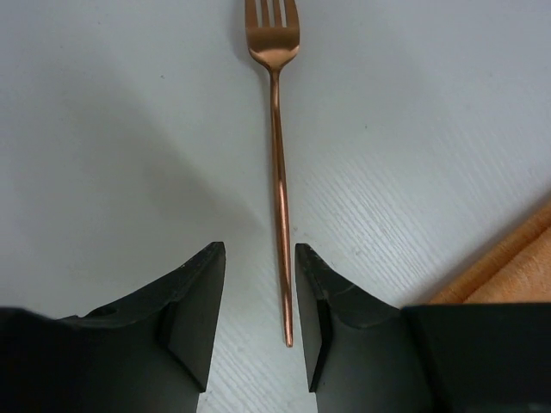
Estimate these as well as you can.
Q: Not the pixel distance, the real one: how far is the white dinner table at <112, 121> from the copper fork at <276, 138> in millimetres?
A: Estimated: 90 millimetres.
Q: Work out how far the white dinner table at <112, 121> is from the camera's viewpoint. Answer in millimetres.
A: Roughly 182 millimetres from the viewpoint.
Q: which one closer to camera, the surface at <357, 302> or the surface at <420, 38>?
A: The surface at <357, 302> is nearer.
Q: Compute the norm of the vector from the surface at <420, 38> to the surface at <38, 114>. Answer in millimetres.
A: I get 215 millimetres.
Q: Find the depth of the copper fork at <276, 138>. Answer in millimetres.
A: 185 millimetres or so.
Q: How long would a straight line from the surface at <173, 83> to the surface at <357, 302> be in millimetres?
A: That's roughly 156 millimetres.
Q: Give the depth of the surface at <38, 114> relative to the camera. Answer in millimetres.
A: It's 178 millimetres away.
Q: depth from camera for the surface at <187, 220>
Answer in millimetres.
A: Its depth is about 191 millimetres.
